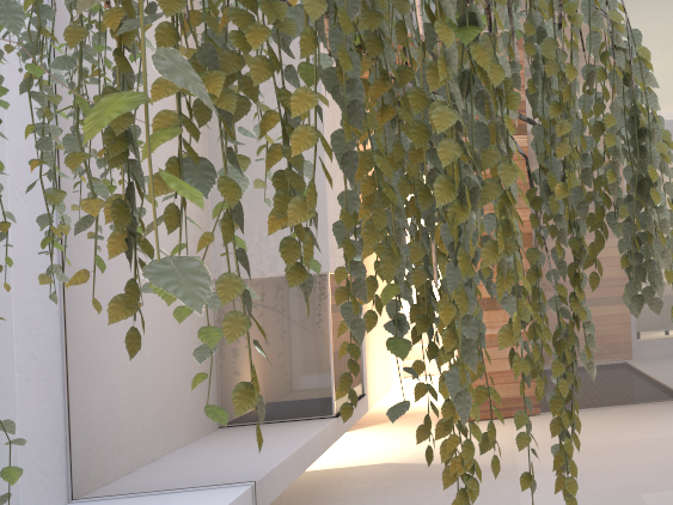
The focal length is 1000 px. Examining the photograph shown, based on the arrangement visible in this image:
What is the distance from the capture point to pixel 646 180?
1.14 meters

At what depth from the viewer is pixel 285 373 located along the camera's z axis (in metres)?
3.26

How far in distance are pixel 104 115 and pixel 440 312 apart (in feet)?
2.03

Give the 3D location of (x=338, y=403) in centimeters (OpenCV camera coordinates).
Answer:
(2, 46, 323)

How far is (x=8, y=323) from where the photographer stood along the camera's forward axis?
3.07 meters

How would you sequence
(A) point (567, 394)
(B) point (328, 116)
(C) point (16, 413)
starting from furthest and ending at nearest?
(B) point (328, 116) > (C) point (16, 413) > (A) point (567, 394)

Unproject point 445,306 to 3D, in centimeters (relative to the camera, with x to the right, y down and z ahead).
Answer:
(11, 6, 107)

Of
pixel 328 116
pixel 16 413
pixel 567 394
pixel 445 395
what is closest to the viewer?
pixel 445 395

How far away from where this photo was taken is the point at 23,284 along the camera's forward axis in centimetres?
314

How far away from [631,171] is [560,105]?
0.15 metres

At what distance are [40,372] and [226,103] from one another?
2.57 meters

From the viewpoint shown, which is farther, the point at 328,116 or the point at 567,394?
the point at 328,116

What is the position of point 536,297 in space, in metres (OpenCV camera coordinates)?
(0.23, 0.05, 1.22)

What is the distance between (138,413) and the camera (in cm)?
332

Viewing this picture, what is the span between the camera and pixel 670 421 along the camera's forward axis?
308 centimetres

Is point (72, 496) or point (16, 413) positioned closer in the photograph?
point (16, 413)

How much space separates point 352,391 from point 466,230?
0.50 metres

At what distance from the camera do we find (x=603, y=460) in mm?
3106

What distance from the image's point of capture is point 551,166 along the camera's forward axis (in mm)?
1177

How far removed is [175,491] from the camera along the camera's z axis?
10.8 feet

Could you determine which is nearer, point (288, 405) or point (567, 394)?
point (567, 394)

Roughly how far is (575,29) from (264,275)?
7.37 ft

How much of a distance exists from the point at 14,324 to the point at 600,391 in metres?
1.60
